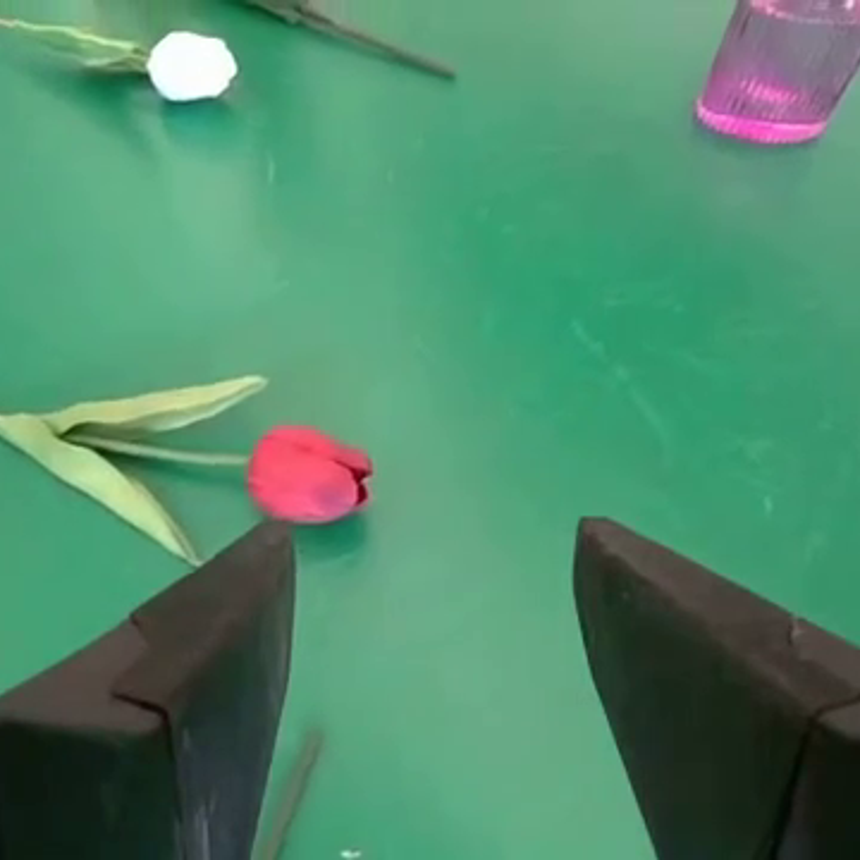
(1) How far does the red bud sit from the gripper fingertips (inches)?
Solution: 6.7
